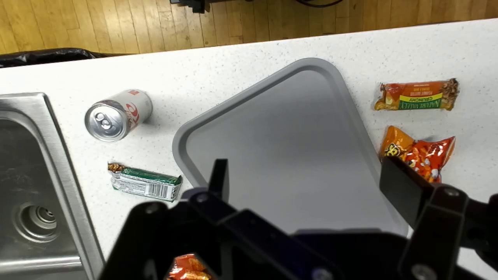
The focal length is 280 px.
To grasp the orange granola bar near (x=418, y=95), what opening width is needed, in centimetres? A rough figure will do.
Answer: 4 centimetres
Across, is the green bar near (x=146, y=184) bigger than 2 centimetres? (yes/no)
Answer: yes
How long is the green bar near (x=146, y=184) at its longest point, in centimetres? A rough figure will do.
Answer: 12 centimetres
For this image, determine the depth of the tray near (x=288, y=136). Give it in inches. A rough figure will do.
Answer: 19 inches
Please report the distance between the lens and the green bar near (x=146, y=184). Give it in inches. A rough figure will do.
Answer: 19 inches
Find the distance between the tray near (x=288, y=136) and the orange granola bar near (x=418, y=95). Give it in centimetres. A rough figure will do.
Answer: 21 centimetres
